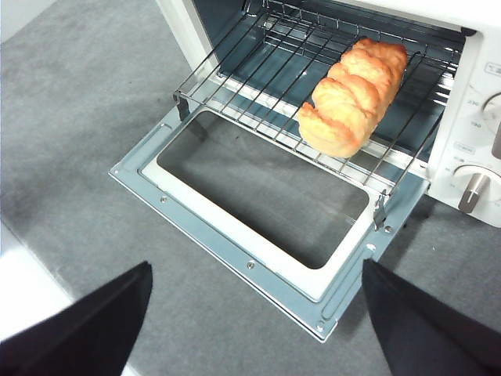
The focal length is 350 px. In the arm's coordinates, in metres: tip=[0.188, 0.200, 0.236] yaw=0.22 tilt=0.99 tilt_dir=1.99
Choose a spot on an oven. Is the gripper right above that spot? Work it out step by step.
Oven: pixel (291, 215)
Spot straight below the gripper: (330, 362)
Gap right in the picture ≈ -0.025 m
Gap up in the picture ≈ 0.141 m
Picture right, in the arm's axes = (cos(yaw), sin(yaw)) = (cos(0.22), sin(0.22)) = (0.976, 0.218)
Picture up, in the arm's axes = (-sin(yaw), cos(yaw)) = (-0.218, 0.976)
Move = gap right × picture right + gap up × picture up = -0.025 × (0.976, 0.218) + 0.141 × (-0.218, 0.976) = (-0.055, 0.132) m
New position = tip + move = (0.188, 0.200) + (-0.055, 0.132) = (0.133, 0.332) m
Length of the move = √((-0.055)² + 0.132²) = 0.143 m
Lined up (within 0.02 m)? 0.143 ≥ 0.02, so no
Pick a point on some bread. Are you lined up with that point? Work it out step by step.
Bread: pixel (352, 99)
Spot straight below the gripper: (330, 362)
Gap right in the picture ≈ 0.049 m
Gap up in the picture ≈ 0.165 m
Picture right, in the arm's axes = (cos(yaw), sin(yaw)) = (cos(0.22), sin(0.22)) = (0.976, 0.218)
Picture up, in the arm's axes = (-sin(yaw), cos(yaw)) = (-0.218, 0.976)
Move = gap right × picture right + gap up × picture up = 0.049 × (0.976, 0.218) + 0.165 × (-0.218, 0.976) = (0.012, 0.172) m
New position = tip + move = (0.188, 0.200) + (0.012, 0.172) = (0.200, 0.372) m
Length of the move = √(0.012² + 0.172²) = 0.172 m
Lined up (within 0.02 m)? 0.172 ≥ 0.02, so no
